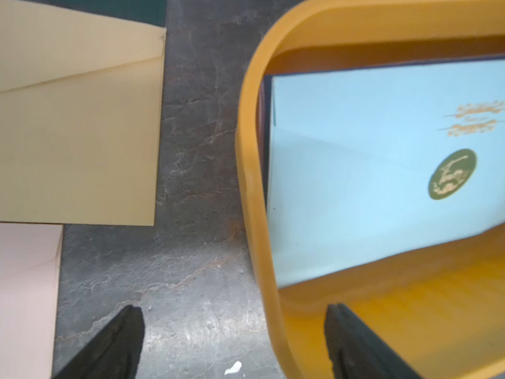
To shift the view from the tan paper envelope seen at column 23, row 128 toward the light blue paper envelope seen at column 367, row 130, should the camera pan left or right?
right
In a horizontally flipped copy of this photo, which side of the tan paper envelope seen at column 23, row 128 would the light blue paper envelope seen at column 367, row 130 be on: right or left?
left
